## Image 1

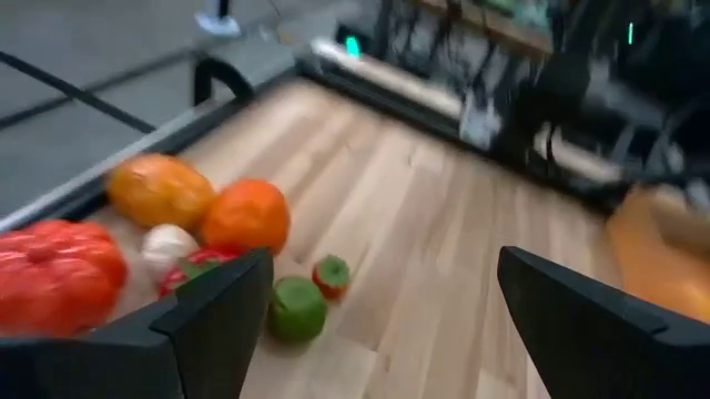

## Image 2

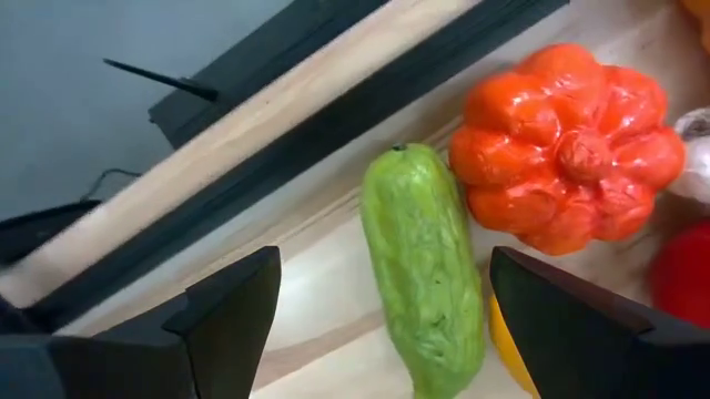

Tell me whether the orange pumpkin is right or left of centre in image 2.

right

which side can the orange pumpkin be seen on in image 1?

left

